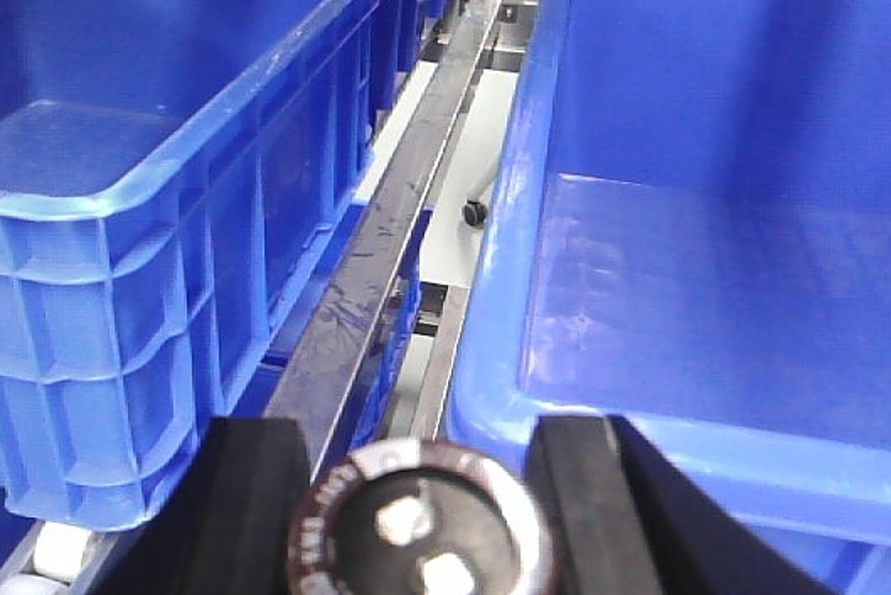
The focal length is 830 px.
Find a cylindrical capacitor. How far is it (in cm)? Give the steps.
Pixel: (421, 557)
Edge pixels: (288, 560), (553, 560)
Span in pixels = 553 - 288 = 265 px
True span ≈ 2.7 cm
Depth = focal length × true span / span in pixels = 830 × 2.7 / 265 = 8.5 cm
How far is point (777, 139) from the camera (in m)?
0.597
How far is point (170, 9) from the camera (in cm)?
66.3
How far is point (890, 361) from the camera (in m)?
0.480
